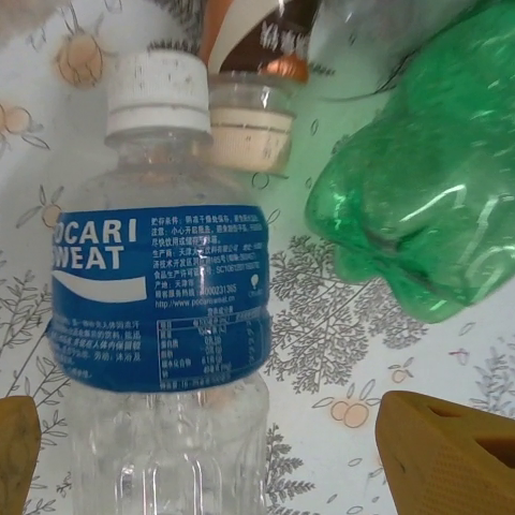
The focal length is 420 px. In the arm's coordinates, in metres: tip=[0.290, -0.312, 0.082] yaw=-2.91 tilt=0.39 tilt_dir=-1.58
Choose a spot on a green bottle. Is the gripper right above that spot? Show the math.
Green bottle: pixel (429, 203)
Where the gripper would land: (203, 395)
Offset right in the image ≈ 0.059 m
Offset up in the image ≈ 0.047 m
Image right, in the arm's axes = (cos(yaw), sin(yaw)) = (cos(-2.91), sin(-2.91)) = (-0.973, -0.230)
Image up, in the arm's axes = (-sin(yaw), cos(yaw)) = (0.230, -0.973)
Move = offset right × image right + offset up × image up = 0.059 × (-0.973, -0.230) + 0.047 × (0.230, -0.973) = (-0.047, -0.059) m
Goal = tip + move = (0.290, -0.312) + (-0.047, -0.059) = (0.243, -0.371) m
Length of the move = √((-0.047)² + (-0.059)²) = 0.075 m
Lined up (within 0.02 m)? 0.075 ≥ 0.02, so no
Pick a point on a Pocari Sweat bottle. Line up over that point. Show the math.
Pocari Sweat bottle: pixel (159, 329)
Where the gripper would land: (203, 395)
Offset right in the image ≈ -0.010 m
Offset up in the image ≈ 0.018 m
Image right, in the arm's axes = (cos(yaw), sin(yaw)) = (cos(-2.91), sin(-2.91)) = (-0.973, -0.230)
Image up, in the arm's axes = (-sin(yaw), cos(yaw)) = (0.230, -0.973)
Move = offset right × image right + offset up × image up = -0.010 × (-0.973, -0.230) + 0.018 × (0.230, -0.973) = (0.014, -0.015) m
Goal = tip + move = (0.290, -0.312) + (0.014, -0.015) = (0.304, -0.327) m
Length of the move = √(0.014² + (-0.015)²) = 0.021 m
Lined up to begin with (within 0.02 m)? 0.021 ≥ 0.02, so no
